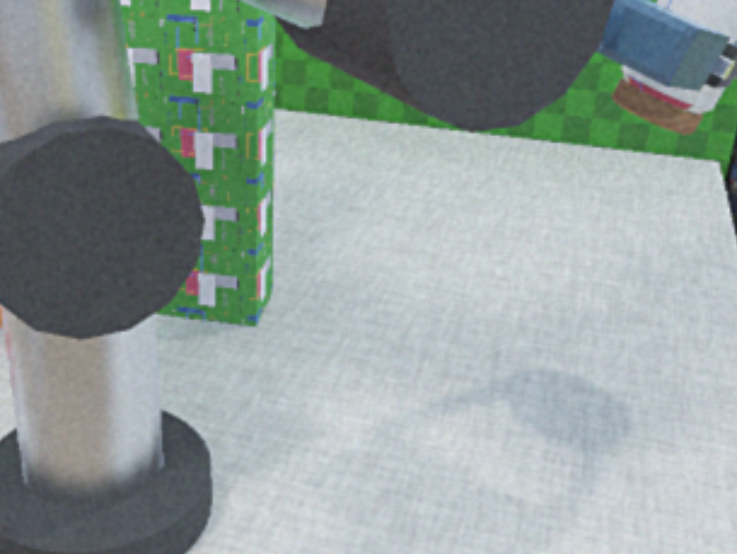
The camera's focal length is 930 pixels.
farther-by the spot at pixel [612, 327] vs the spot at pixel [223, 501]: 22 cm
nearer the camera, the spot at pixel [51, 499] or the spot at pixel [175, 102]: the spot at pixel [51, 499]
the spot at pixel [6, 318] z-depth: 45 cm
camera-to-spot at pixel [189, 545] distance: 51 cm
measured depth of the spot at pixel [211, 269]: 72 cm
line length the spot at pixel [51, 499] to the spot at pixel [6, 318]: 11 cm
